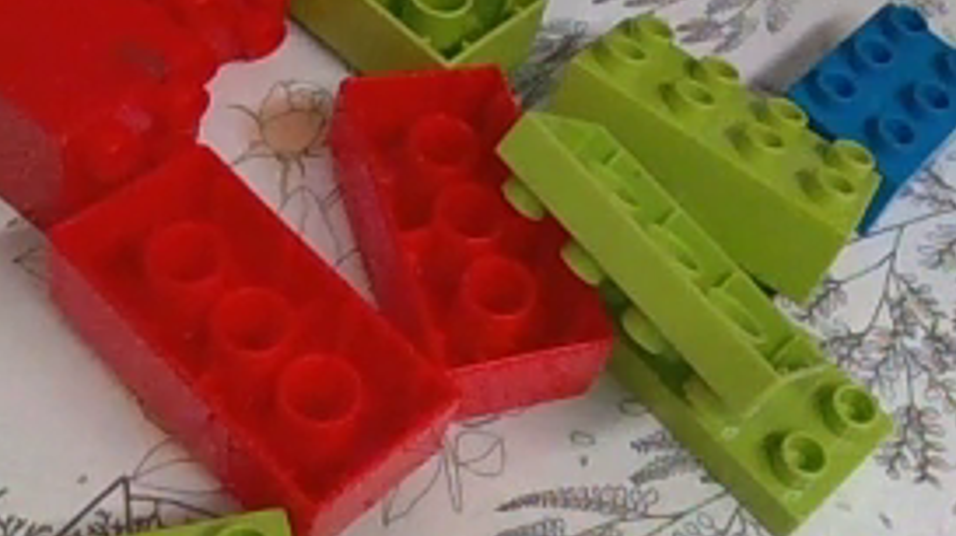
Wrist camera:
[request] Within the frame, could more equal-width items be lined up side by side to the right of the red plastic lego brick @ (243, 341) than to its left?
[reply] yes
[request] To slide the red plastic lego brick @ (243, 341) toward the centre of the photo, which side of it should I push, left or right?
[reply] left
